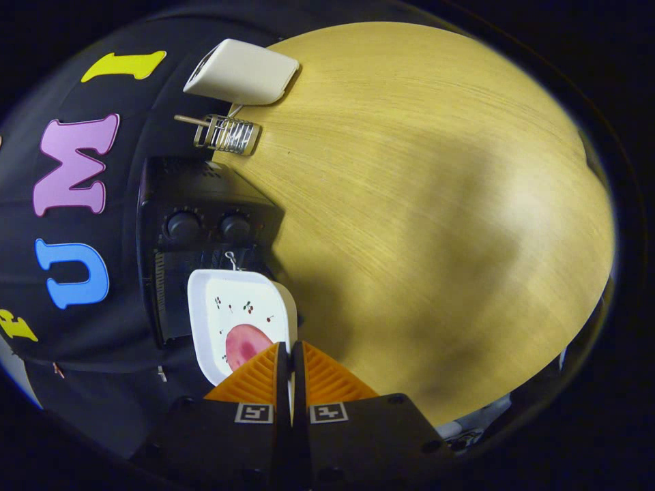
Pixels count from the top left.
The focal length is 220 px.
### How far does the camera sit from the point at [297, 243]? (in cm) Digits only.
29.8

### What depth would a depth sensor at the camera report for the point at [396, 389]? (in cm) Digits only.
20.3

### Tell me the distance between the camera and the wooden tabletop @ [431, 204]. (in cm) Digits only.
18.0

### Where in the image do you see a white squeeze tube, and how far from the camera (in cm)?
White squeeze tube not visible.

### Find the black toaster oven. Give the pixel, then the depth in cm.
[200, 218], 22.0 cm

